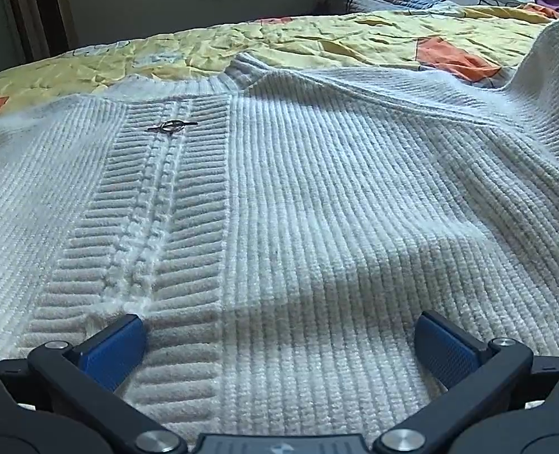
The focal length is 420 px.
[request] What's the length of the vector from the spot at (x=167, y=7) to the spot at (x=505, y=255)? (in meters)
[reply] 1.428
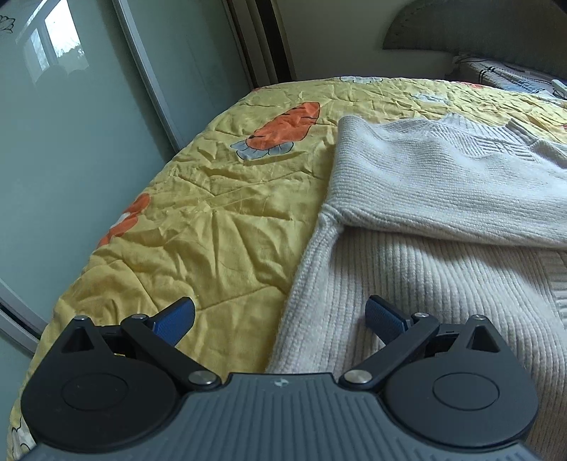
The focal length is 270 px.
[request] What's the length of the vector from the spot at (x=261, y=144) to the spot at (x=205, y=356)? (in meters)
[reply] 0.282
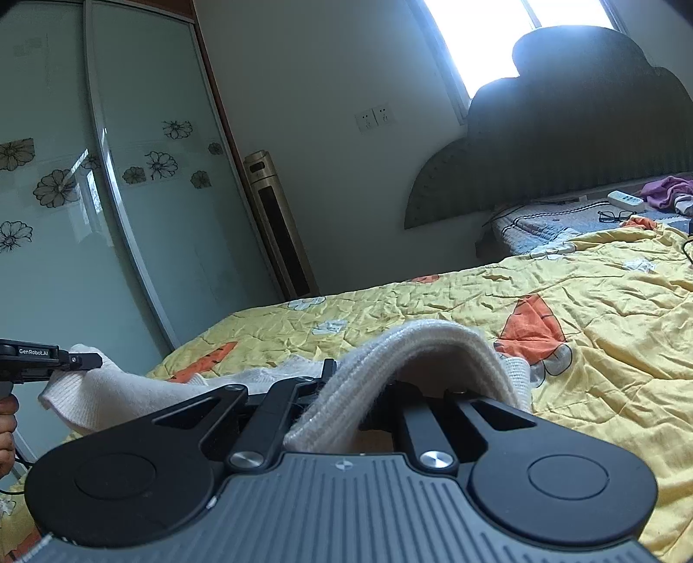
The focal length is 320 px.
[request] What's the length of the vector from the spot at (x=558, y=394) to the spot at (x=208, y=37)? (in meters)
[reply] 2.209
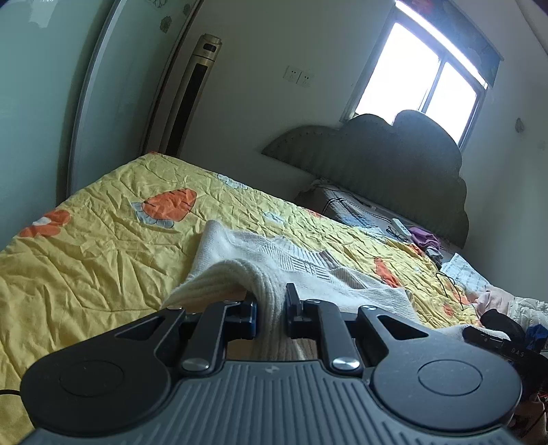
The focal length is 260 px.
[request] What's the length of the vector from the spot at (x=291, y=271) to the spot at (x=356, y=136)? (in meters)
[reply] 1.367
